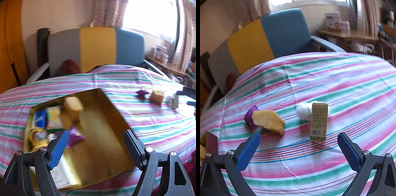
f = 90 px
Give me the depth of the small carton at <318, 122>.
Options: 16 cm | 23 cm
Answer:
16 cm
Give me the depth of the spot at pixel <271, 88>.
Options: 66 cm | 32 cm | 133 cm
Answer:
32 cm
Give me the depth of the spot at pixel <345, 87>.
Options: 12 cm | 104 cm | 25 cm | 51 cm
Answer:
25 cm
Give me the depth of the spot at pixel <257, 87>.
Options: 34 cm | 134 cm | 17 cm | 67 cm
Answer:
34 cm
